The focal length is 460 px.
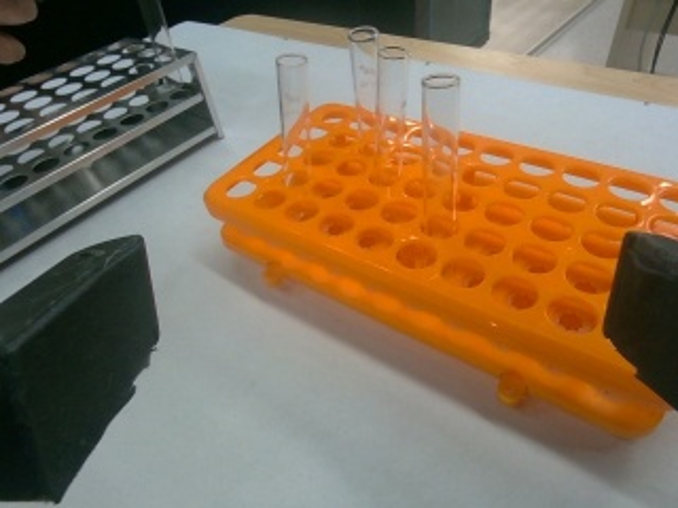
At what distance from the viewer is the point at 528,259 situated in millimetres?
198

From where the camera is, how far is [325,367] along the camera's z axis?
22.5cm

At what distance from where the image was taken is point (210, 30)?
0.613 meters

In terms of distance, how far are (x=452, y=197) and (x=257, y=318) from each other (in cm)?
12.2

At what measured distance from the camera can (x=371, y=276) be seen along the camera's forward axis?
20.5 cm

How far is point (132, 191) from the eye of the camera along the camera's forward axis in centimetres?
35.8

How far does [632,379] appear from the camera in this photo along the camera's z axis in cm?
15.3

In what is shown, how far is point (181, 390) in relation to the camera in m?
0.225

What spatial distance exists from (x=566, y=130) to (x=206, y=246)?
10.99 inches

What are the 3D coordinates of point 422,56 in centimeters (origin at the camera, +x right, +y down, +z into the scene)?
(9.6, -22.8, 52.7)

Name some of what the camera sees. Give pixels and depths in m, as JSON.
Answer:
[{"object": "orange plastic rack", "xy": [492, 263], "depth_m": 0.195}]

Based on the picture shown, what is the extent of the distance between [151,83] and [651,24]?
1.442 m

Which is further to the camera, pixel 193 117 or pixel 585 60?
pixel 585 60

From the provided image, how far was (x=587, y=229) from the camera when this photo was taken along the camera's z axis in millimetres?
203

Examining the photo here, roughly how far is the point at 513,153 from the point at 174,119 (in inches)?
10.46

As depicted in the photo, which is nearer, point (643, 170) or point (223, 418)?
point (223, 418)

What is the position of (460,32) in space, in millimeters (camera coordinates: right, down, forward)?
(482, -875, 1804)

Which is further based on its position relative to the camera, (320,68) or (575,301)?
(320,68)
